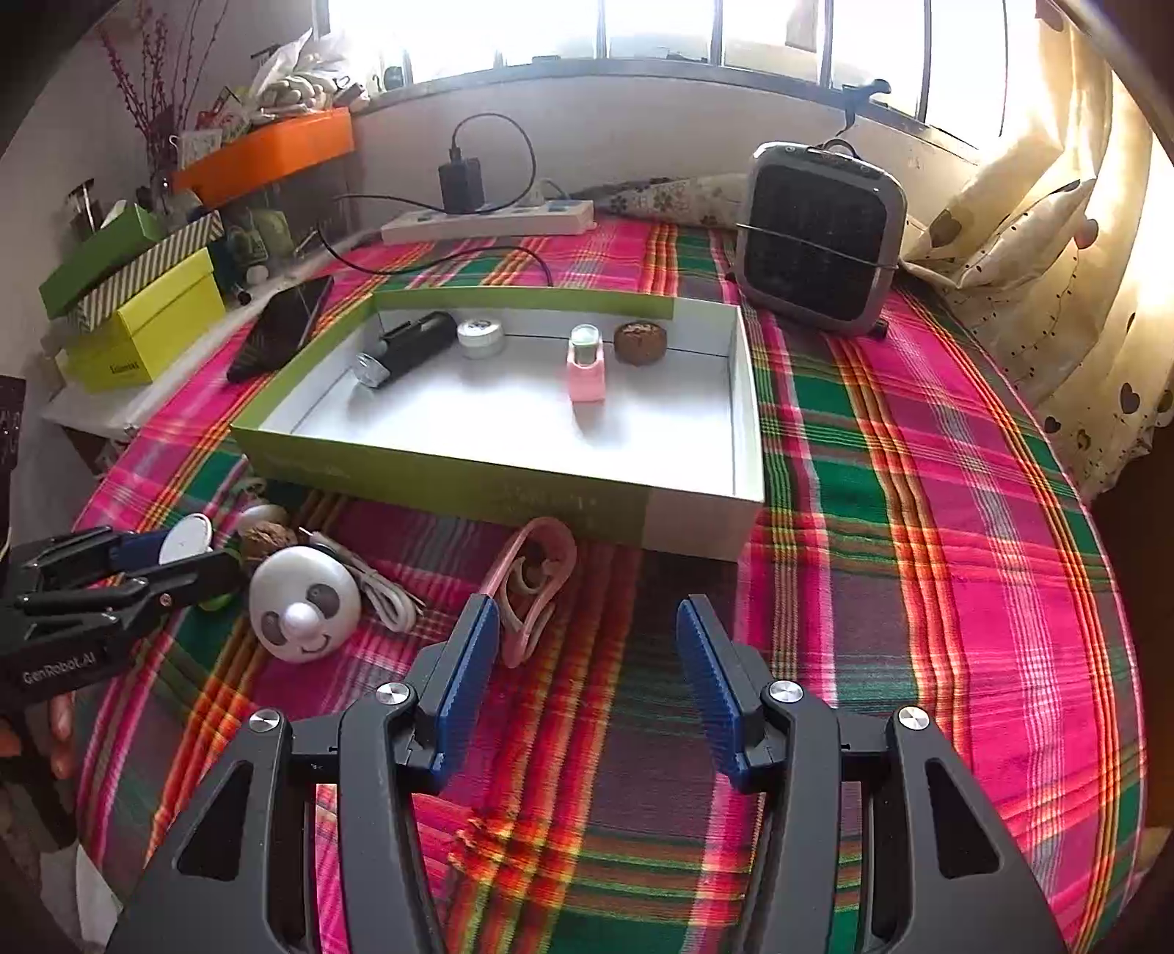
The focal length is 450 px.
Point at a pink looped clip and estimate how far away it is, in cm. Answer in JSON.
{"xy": [531, 587], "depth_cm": 14.8}
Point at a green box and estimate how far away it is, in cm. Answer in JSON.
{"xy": [456, 487], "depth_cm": 16.4}
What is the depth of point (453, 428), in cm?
21.8
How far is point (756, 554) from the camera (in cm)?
16.6
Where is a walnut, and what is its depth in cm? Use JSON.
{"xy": [640, 340], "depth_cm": 23.1}
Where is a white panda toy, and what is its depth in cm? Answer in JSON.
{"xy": [304, 605], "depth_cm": 13.1}
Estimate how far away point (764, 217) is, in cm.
25.4
